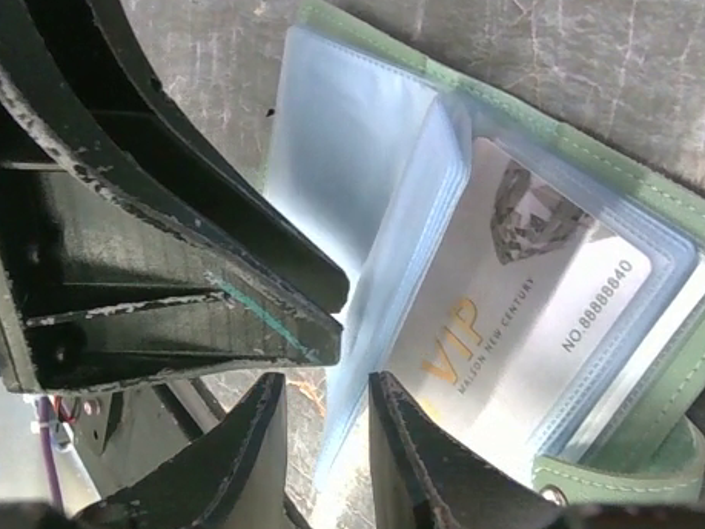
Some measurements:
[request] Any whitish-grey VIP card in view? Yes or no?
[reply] Yes.
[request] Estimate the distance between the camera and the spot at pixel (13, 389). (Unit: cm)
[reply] 16.2 cm.
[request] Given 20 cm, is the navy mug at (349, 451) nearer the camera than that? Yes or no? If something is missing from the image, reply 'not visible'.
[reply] not visible
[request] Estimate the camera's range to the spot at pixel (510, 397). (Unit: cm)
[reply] 16.7 cm.
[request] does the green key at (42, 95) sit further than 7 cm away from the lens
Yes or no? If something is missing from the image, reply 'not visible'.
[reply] not visible
